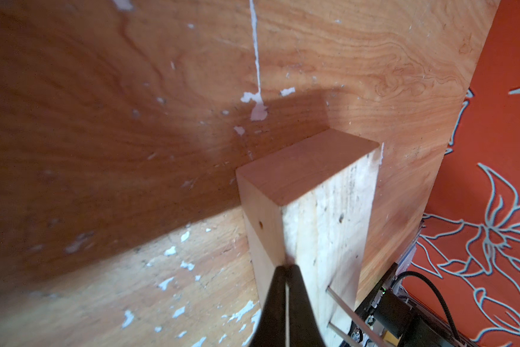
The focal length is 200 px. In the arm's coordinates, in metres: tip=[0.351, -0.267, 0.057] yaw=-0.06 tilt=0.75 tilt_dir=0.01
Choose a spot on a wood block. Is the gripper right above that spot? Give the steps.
Wood block: at (306, 190)
Going straight down, the gripper lands at: (261, 249)
Offset right in the picture: about 0.011 m
Offset up in the picture: about 0.041 m
Picture right, in the arm's axes = (cos(yaw), sin(yaw)) = (cos(-0.06), sin(-0.06)) = (0.998, -0.060)
Picture up, in the arm's axes = (-sin(yaw), cos(yaw)) = (0.060, 0.998)
Move = offset right * picture right + offset up * picture up = 0.011 * (0.998, -0.060) + 0.041 * (0.060, 0.998) = (0.013, 0.040) m
Target = tip + move = (0.351, -0.267) + (0.013, 0.040) = (0.364, -0.227) m
Length of the move = sqrt(0.013^2 + 0.040^2) = 0.042 m
Lined up (within 0.02 m)? 0.042 >= 0.02, so no
